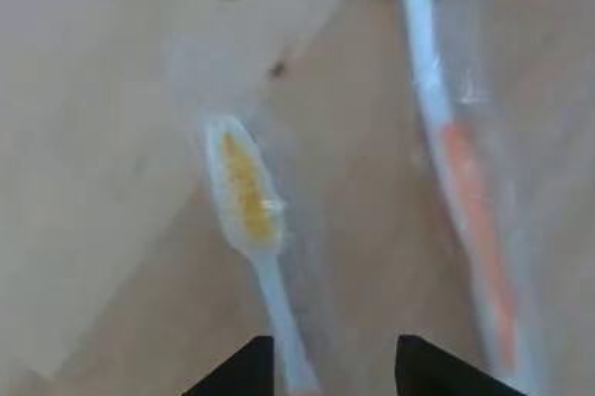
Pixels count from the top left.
Question: Looking at the gripper, is the orange-handled toothbrush at (259, 261) off to its left or its right?
Answer: left

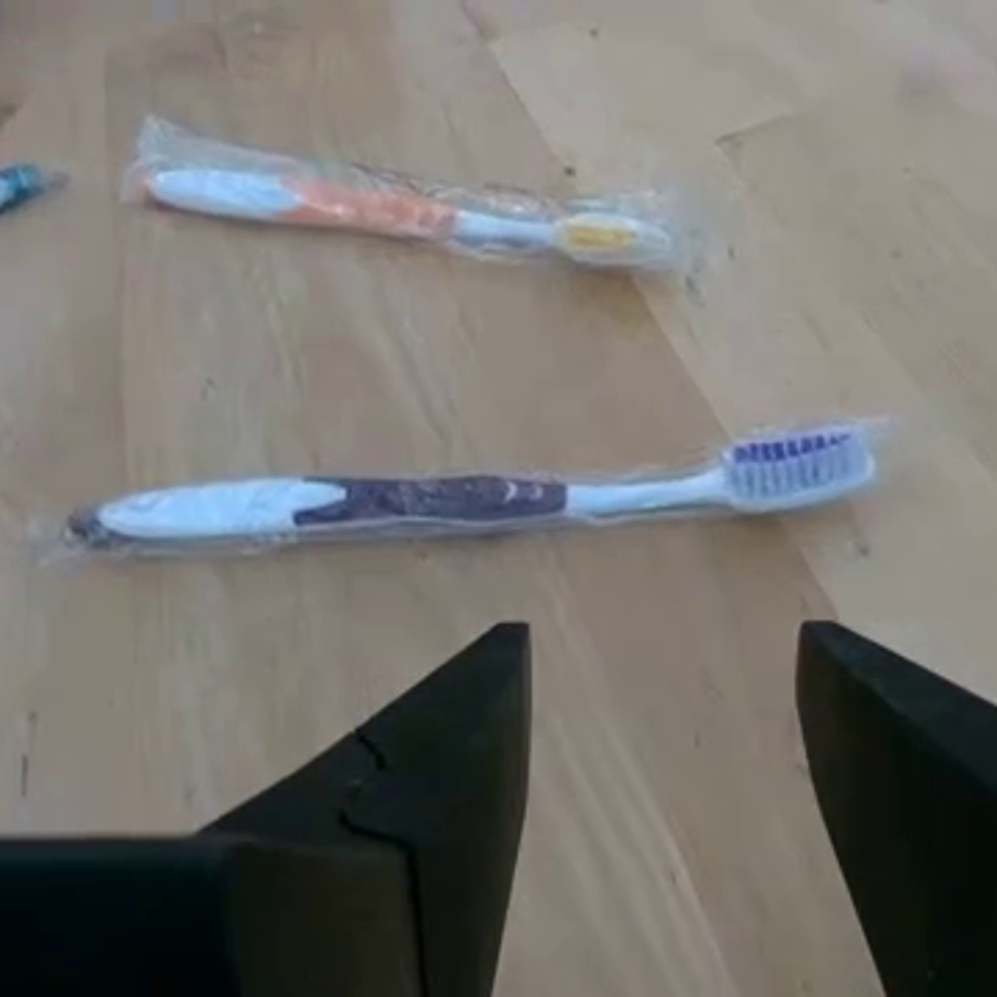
Question: Looking at the gripper, is the orange-handled toothbrush at (402, 211) off to its left or its right?
Answer: left

